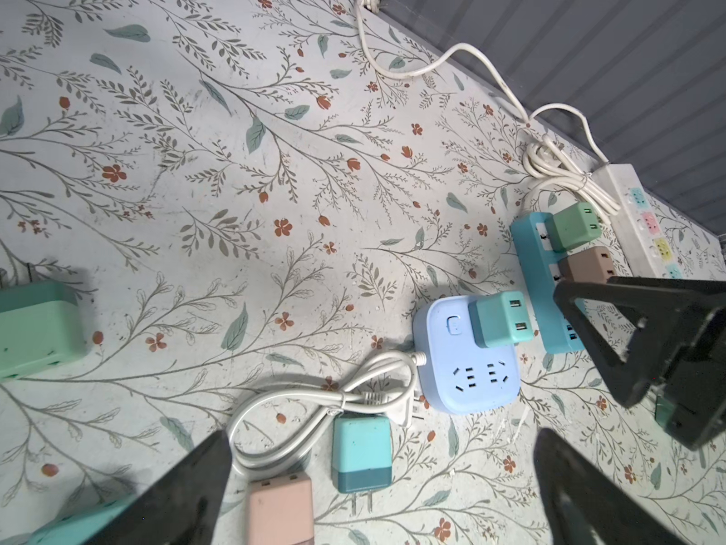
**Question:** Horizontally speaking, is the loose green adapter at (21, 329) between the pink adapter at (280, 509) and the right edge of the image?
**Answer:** no

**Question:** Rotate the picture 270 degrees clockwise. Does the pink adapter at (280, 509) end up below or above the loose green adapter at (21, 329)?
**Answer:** above

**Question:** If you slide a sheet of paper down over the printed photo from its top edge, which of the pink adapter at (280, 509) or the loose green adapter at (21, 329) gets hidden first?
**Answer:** the loose green adapter

